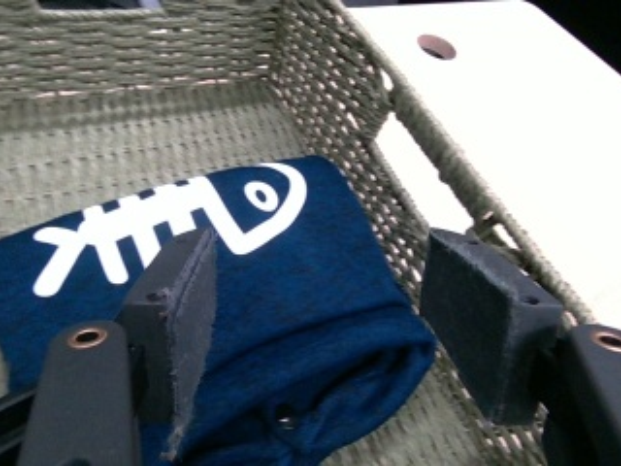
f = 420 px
Query: how much further is the spot at pixel (x=231, y=65) than the cloth at pixel (x=299, y=292) from the cam
[centimetres] Use a full sentence.
Result: The front-to-back separation from the cloth at pixel (x=299, y=292) back to the spot at pixel (x=231, y=65) is 13.6 cm.
Query: Is the distance from the camera to the spot at pixel (x=282, y=366) smaller than the distance from the camera to the spot at pixel (x=420, y=445)? Reply YES or NO.
Result: YES
Query: What is the distance between the camera and the spot at pixel (x=299, y=358)? [centimetres] Use a full sentence.
Result: As far as I can tell, the spot at pixel (x=299, y=358) is 19.2 cm from the camera.
Query: Farther one, the spot at pixel (x=88, y=156) or the spot at pixel (x=65, y=284)? Use a full sentence.
Result: Of the spot at pixel (x=88, y=156) and the spot at pixel (x=65, y=284), the one farther from the camera is the spot at pixel (x=88, y=156).
Query: What's the camera depth reading for the spot at pixel (x=350, y=412)? [centimetres] Use a full sentence.
Result: Seen from the camera, the spot at pixel (x=350, y=412) lies at a depth of 20.6 cm.
Query: How far apart, point to point, are the spot at pixel (x=65, y=284) and the cloth at pixel (x=299, y=292)? [centimetres] Use a full sentence.
Result: The spot at pixel (x=65, y=284) and the cloth at pixel (x=299, y=292) sit about 11.1 cm from each other.
